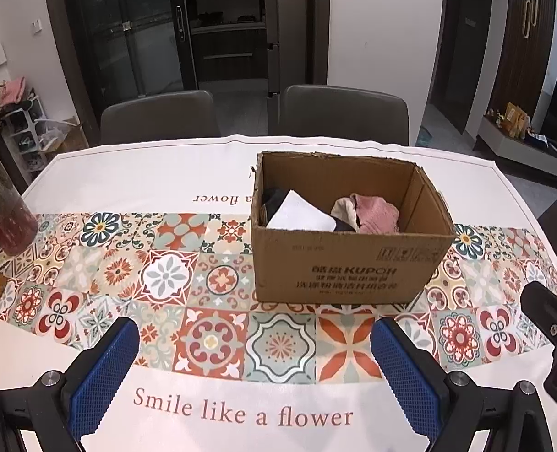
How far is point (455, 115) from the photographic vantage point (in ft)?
8.646

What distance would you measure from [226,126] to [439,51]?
2941mm

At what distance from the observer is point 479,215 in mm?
532

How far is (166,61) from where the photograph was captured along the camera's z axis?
1361 millimetres

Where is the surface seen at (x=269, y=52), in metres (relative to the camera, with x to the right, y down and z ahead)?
(-0.033, -1.045, 1.471)

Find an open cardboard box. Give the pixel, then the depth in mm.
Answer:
[350,267], 315 mm

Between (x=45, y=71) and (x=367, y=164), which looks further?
(x=45, y=71)

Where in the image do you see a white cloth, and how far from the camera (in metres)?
[299,215], 0.358 metres

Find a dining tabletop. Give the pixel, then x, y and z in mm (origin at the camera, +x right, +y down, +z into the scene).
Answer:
[176,171], at (-235, -128, 616)

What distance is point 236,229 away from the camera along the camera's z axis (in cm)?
48.8

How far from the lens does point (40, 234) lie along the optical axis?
0.479m

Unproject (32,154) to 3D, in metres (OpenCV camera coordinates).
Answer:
(-1.696, -0.538, 1.364)

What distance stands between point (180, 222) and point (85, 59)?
1659 mm

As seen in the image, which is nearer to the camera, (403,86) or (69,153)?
(69,153)

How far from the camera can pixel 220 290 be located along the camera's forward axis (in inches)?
15.86

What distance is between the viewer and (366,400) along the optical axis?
0.954 ft

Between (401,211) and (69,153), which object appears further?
(69,153)

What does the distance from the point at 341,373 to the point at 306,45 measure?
1558mm

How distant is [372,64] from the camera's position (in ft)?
4.108

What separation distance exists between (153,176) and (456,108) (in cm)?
337.0
